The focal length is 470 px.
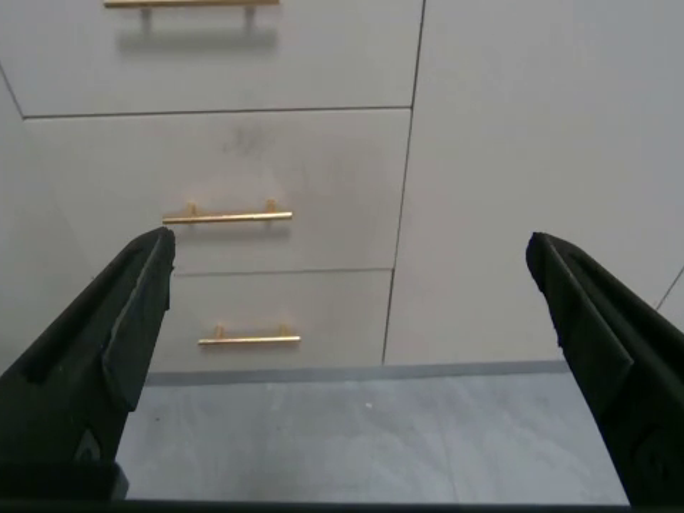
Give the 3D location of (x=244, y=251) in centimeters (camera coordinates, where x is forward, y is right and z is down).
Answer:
(61.6, -13.0, -0.7)

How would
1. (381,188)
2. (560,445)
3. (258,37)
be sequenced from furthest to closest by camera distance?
1. (560,445)
2. (381,188)
3. (258,37)

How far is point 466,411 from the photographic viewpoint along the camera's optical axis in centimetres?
77.3

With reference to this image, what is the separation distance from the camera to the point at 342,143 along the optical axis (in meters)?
0.512

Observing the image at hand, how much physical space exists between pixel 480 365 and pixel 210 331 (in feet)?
1.541

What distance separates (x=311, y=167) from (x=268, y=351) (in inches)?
14.74

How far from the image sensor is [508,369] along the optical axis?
0.829 meters

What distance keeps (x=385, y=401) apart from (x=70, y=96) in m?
0.626

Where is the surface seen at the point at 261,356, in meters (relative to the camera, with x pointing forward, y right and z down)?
(0.794, -0.139, 0.171)

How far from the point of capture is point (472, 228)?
613 millimetres

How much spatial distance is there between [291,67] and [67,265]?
0.414 metres

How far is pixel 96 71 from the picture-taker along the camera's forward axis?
0.440 m

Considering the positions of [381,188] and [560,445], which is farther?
[560,445]

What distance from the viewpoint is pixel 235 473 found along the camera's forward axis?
702 mm

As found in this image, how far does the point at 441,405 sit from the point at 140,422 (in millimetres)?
498

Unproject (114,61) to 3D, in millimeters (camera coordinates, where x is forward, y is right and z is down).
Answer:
(435, -218, -187)

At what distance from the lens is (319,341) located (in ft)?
2.529

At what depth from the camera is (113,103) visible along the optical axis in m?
0.462

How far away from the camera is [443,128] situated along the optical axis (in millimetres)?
510

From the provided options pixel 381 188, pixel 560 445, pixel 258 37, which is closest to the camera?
pixel 258 37

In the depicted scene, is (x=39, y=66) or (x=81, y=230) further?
(x=81, y=230)

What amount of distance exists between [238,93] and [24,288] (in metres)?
0.446

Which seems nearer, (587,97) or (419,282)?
(587,97)
